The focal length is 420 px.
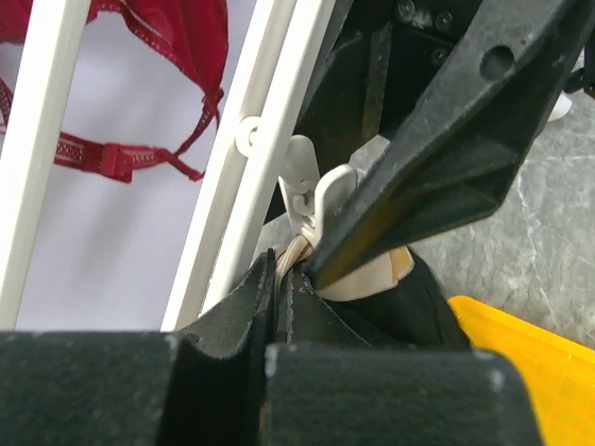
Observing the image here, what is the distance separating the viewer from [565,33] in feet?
0.345

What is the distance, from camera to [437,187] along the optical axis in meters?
0.129

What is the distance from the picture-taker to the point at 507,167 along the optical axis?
13.5cm

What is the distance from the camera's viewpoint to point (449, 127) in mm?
108

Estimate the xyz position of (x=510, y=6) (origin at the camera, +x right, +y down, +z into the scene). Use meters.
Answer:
(0.052, -0.052, 0.098)

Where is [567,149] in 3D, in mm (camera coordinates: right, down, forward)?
(351, -96, 531)

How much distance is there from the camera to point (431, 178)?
0.127 metres

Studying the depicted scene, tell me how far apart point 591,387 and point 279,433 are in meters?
0.522

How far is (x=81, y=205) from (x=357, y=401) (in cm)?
49.9

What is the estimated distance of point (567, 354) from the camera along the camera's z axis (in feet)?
1.315

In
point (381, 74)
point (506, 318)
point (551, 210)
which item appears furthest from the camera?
point (551, 210)

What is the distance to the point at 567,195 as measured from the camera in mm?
508

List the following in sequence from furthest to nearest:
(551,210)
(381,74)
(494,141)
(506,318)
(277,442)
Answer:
(551,210), (506,318), (381,74), (494,141), (277,442)

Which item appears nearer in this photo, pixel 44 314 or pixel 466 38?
pixel 466 38

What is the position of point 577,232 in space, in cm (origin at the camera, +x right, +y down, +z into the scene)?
(33.3, 1.1, 49.0)

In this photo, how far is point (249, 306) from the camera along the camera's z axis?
0.095 m

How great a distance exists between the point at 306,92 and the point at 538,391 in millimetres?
453

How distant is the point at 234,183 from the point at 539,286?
0.472 meters

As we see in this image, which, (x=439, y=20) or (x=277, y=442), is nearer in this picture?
(x=277, y=442)

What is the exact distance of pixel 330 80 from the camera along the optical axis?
0.139 m

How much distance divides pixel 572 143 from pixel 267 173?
21.92 inches

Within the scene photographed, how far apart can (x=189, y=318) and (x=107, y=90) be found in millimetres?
397

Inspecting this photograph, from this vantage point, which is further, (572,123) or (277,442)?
(572,123)
